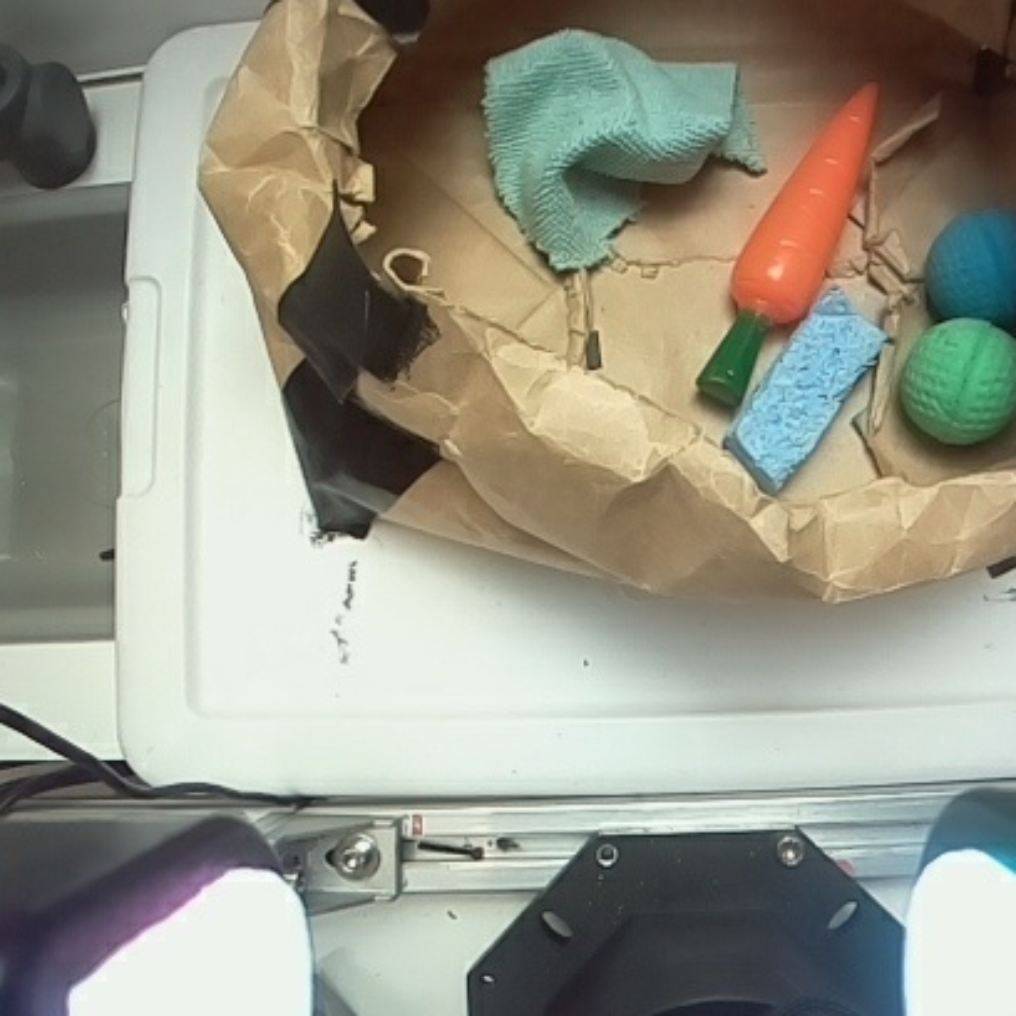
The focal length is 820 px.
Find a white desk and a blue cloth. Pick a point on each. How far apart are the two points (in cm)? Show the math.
White desk: at (699, 654), depth ~ 28.7 cm
Blue cloth: at (604, 130), depth ~ 26.0 cm
Difference across the image ~ 17.5 cm
Depth difference = 28.7 - 26.0 = 2.7 cm
Straight-line distance = sqrt(difference across the image**2 + depth difference**2) = sqrt(17.5**2 + 2.7**2) = 17.7 cm
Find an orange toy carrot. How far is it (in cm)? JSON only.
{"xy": [806, 207], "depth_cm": 28.1}
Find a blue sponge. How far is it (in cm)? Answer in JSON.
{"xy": [806, 386], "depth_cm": 27.8}
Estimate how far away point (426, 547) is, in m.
0.293
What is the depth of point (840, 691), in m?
0.284
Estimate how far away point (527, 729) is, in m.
0.287
